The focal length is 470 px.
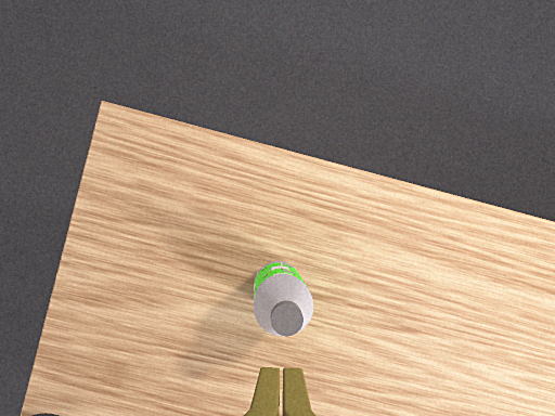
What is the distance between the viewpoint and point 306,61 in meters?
1.540

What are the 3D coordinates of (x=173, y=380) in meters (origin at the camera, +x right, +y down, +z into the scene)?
(-0.132, 0.221, 0.595)

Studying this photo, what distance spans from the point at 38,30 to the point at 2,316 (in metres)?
0.930

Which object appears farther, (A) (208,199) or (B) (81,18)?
(B) (81,18)

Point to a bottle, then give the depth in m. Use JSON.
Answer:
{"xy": [281, 299], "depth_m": 0.448}

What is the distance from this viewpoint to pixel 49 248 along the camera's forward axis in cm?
151.3

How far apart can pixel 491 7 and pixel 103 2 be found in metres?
1.283

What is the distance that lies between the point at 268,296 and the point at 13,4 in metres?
1.517

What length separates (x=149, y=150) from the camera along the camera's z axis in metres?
0.587

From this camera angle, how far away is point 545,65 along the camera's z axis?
1.581 meters

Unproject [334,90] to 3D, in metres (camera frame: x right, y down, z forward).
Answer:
(0.189, -0.390, 1.547)

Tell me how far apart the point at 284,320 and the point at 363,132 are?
1.215m

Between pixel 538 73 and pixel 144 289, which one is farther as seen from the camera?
pixel 538 73

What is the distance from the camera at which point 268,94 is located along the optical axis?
1.537 m

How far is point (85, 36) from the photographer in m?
1.503

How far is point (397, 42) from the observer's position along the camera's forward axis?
1.554 meters

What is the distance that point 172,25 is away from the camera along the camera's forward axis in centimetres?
151.6
